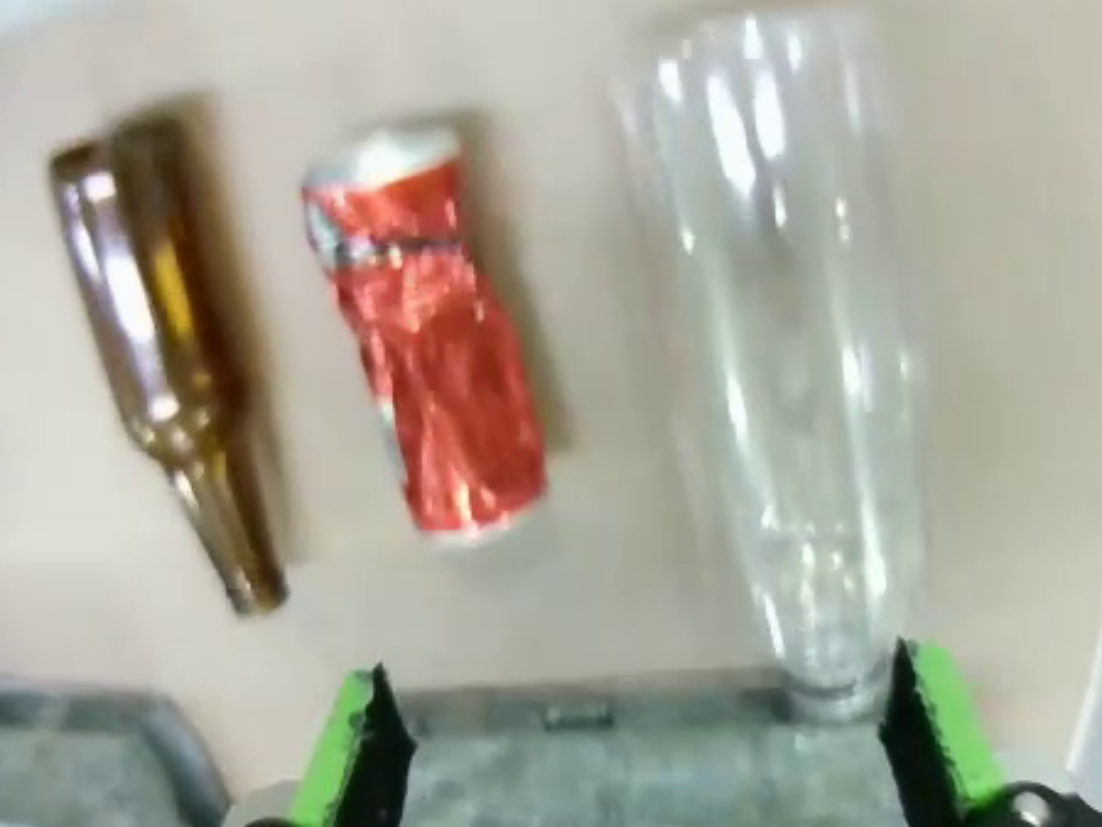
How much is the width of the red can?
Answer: Best guess: 4.8 cm.
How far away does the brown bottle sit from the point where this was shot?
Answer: I'd estimate 25.1 cm.
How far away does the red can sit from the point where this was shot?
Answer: Depth: 26.2 cm.
